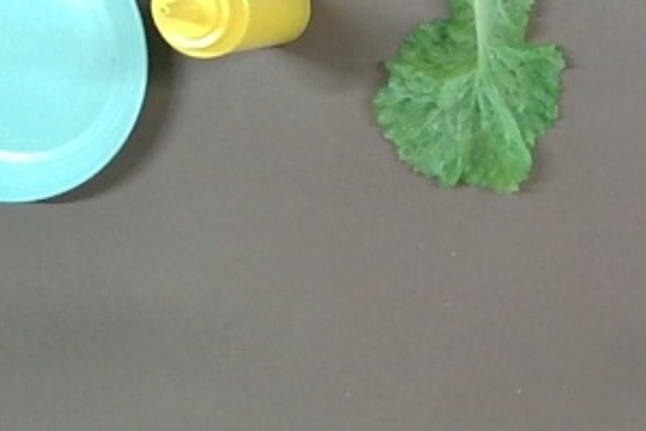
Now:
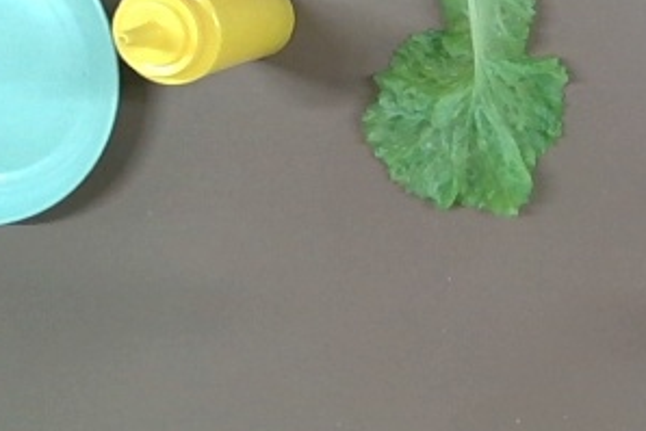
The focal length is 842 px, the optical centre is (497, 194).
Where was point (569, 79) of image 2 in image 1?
[565, 64]
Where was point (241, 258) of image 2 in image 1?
[258, 235]
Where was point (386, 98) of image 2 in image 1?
[396, 82]
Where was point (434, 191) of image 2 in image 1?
[440, 170]
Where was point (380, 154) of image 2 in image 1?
[389, 135]
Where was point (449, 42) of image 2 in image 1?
[455, 30]
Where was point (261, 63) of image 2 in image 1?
[279, 50]
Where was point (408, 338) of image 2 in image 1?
[414, 311]
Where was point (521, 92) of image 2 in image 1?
[521, 76]
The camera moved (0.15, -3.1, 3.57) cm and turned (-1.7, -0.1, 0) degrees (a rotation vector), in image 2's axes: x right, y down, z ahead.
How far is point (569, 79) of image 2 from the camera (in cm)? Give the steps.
Match in image 1: (565, 64)
Lens distortion: small
Corrected for the turn = (565, 64) rotated by (1.7, 0.1, 0) degrees = (567, 38)
Parallax in y = 38 - 79 = -41 px
Pixels from centre = 38 - 194 = -156 px
Depth = (focal length * move down - pixels from centre * move ahead) / parallax = (842 * (-3.1) - (-156) * 3.57) / (-41) = (-2610.2 - (-556.92)) / (-41) = -2053.28 / (-41) = 50.1 cm
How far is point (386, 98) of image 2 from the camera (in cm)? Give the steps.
Match in image 1: (396, 82)
Lens distortion: small
Corrected for the turn = (396, 82) rotated by (1.7, 0.1, 0) degrees = (397, 56)
Parallax in y = 56 - 98 = -42 px
Pixels from centre = 56 - 194 = -138 px
Depth = (focal length * move down - pixels from centre * move ahead) / parallax = (842 * (-3.1) - (-138) * 3.57) / (-42) = (-2610.2 - (-492.66)) / (-42) = -2117.54 / (-42) = 50.4 cm
